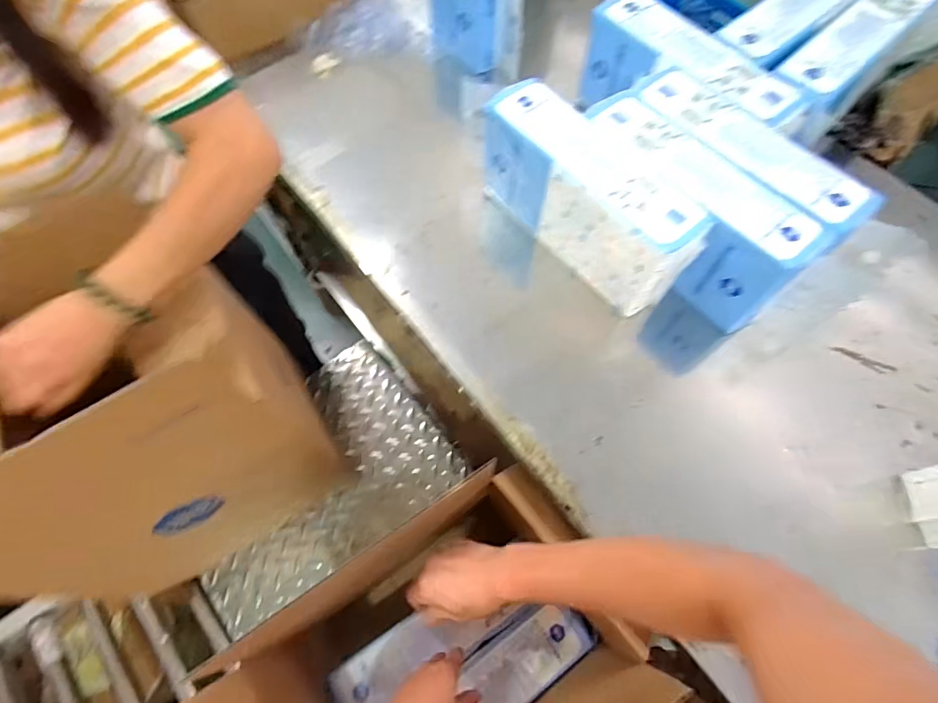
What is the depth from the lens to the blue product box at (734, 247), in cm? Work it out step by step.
Edges: (587, 110), (789, 282)
Real size across the view ≈ 36.3 cm
Size in the image = √((789 − 587)² + (282 − 110)²) = 265 px
Focal length ≈ 480 px
Depth = focal length × real size ÷ size in the image = 480 × 36.3 ÷ 265 = 65.8 cm
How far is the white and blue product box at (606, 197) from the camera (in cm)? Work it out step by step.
Edges: (484, 107), (680, 273)
Real size across the view ≈ 36.2 cm
Size in the image = √((680 − 484)² + (273 − 107)²) = 257 px
Depth = focal length × real size ÷ size in the image = 480 × 36.2 ÷ 257 = 67.6 cm
